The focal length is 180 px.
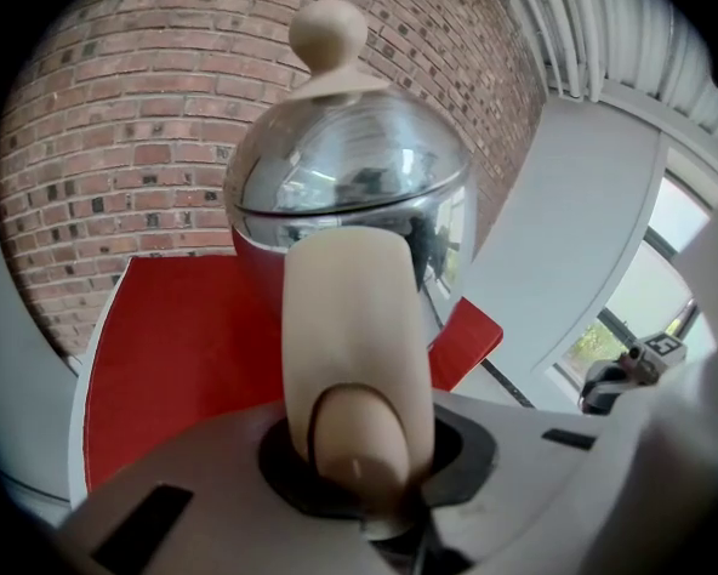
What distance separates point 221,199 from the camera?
1.359 ft

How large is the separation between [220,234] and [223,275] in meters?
0.143

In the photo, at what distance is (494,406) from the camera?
63mm

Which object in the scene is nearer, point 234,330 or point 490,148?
point 234,330

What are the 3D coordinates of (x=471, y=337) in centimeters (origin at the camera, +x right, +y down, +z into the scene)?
(36.6, 16.6, 52.7)

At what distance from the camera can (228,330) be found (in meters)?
0.309

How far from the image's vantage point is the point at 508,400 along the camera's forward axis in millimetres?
1161

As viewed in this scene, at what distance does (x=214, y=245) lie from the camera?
1.538 ft

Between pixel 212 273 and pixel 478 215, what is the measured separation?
5.039 ft

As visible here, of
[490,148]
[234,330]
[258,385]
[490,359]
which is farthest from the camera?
[490,359]

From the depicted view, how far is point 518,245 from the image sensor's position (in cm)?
121.7

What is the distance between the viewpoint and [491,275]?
56.00 inches

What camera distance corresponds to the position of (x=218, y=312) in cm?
33.2

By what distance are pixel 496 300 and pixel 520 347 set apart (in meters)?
0.475

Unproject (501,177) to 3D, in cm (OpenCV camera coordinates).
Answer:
(104.7, -82.6, 101.9)

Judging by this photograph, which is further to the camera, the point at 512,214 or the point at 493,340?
the point at 512,214

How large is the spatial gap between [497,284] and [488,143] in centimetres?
113.9
